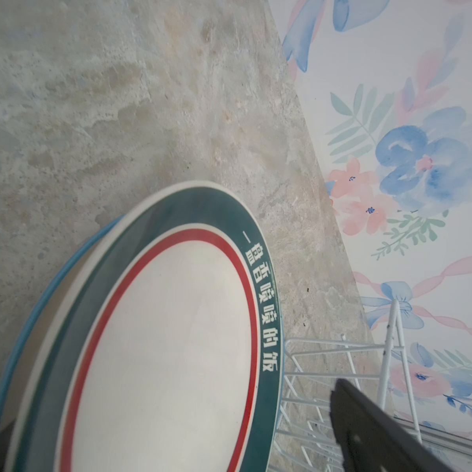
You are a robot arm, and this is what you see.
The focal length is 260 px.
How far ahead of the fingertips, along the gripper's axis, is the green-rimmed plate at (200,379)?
around 0.053 m
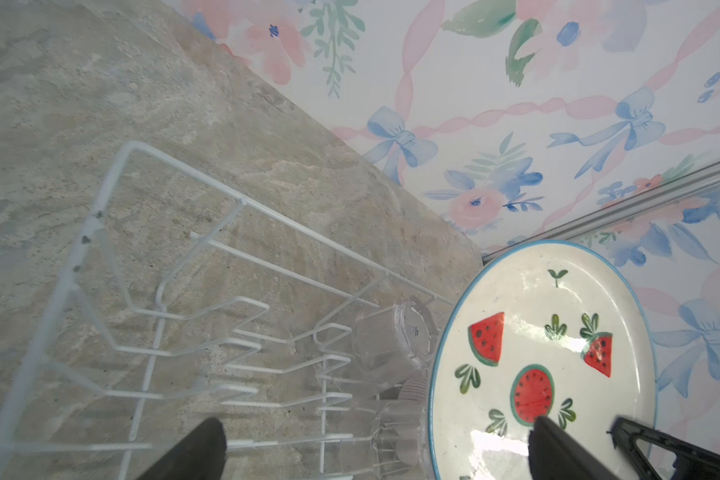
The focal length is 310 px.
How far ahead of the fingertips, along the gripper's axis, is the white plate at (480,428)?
around 0.073 m
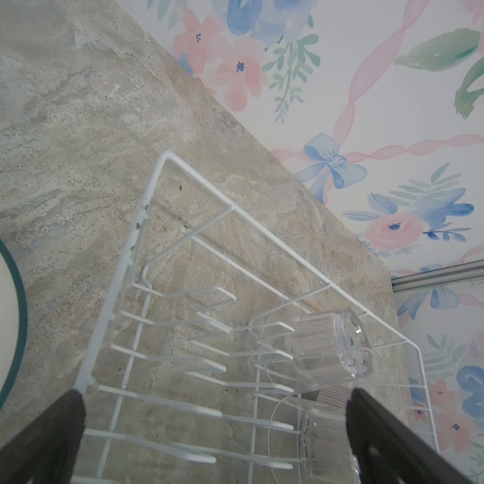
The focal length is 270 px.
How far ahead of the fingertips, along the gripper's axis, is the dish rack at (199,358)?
around 0.135 m
